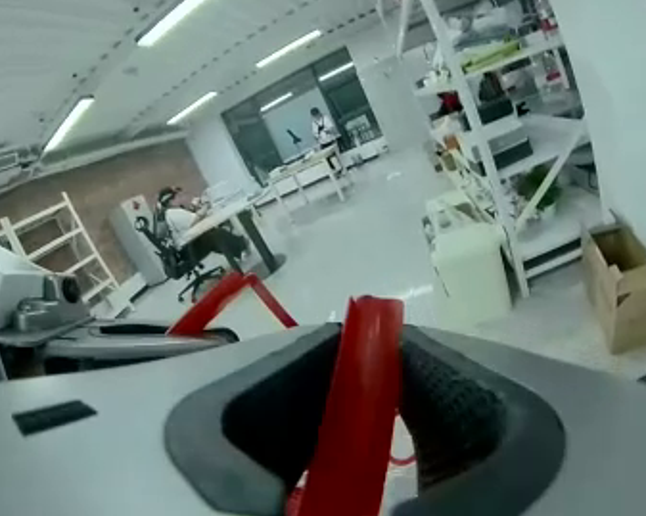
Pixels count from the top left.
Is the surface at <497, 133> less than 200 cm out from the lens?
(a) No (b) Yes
b
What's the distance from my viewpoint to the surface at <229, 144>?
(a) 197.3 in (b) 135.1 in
a
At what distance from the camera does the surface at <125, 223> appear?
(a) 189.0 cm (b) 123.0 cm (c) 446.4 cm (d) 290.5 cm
c
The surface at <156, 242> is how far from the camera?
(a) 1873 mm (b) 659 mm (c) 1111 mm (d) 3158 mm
d
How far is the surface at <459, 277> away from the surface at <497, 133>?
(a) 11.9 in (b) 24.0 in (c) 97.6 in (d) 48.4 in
b
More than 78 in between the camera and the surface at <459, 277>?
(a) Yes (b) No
b
